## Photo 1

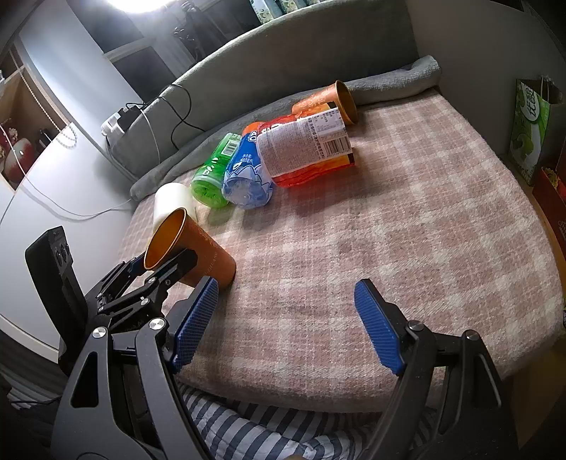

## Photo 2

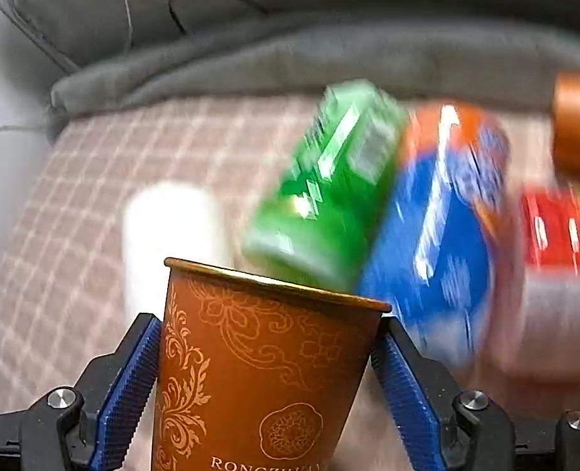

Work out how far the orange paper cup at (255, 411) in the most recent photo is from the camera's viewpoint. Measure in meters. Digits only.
0.085

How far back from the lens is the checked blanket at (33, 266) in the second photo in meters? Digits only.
0.368

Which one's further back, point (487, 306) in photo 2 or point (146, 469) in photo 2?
point (146, 469) in photo 2

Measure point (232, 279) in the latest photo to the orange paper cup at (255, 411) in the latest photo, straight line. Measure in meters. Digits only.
0.032

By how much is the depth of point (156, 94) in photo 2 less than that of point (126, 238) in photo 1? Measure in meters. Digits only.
0.111

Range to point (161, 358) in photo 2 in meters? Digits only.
0.101

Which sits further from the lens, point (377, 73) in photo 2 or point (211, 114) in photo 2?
point (211, 114) in photo 2

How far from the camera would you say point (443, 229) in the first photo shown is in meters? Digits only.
0.151

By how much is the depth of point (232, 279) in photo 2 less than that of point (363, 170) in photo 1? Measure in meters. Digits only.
0.151

